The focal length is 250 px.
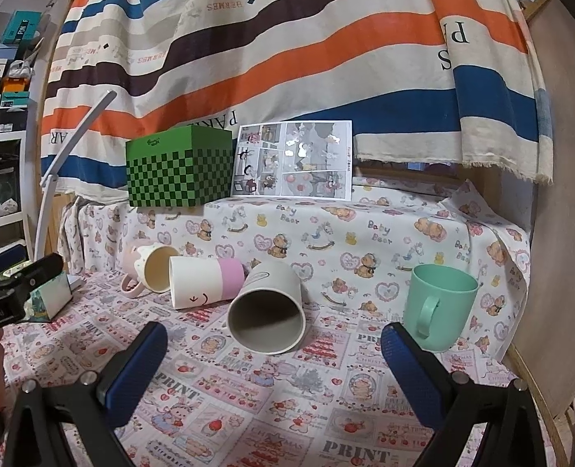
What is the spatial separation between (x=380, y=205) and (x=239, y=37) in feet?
1.478

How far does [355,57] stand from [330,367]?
45.3 centimetres

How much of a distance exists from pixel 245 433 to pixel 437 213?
0.368 metres

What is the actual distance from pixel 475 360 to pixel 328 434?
21.2 centimetres

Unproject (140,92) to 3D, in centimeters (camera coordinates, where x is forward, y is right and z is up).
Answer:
(44.8, -33.6, 33.9)

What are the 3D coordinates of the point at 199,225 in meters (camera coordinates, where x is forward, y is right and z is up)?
(0.411, -0.150, 0.014)

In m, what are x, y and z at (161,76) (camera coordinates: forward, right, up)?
(0.392, -0.248, 0.323)

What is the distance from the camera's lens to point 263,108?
468mm

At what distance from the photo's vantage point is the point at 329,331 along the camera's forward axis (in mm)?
306

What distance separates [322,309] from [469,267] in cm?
22.8

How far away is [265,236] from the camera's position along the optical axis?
1.243 feet

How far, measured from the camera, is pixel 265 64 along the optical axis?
42.6 centimetres

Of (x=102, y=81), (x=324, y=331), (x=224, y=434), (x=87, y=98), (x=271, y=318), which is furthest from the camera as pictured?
(x=87, y=98)

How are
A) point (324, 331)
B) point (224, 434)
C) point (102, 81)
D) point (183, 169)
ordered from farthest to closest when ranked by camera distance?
point (102, 81), point (183, 169), point (324, 331), point (224, 434)

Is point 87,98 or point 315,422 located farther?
point 87,98

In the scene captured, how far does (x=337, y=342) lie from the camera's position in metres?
0.283

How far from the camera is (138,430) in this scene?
0.435 ft

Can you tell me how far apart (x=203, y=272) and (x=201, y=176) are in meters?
0.158

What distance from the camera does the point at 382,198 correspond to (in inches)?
16.32

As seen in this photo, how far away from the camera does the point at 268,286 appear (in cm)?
25.2

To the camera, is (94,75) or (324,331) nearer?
(324,331)

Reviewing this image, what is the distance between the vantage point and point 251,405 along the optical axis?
184 mm

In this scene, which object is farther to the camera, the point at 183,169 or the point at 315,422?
the point at 183,169
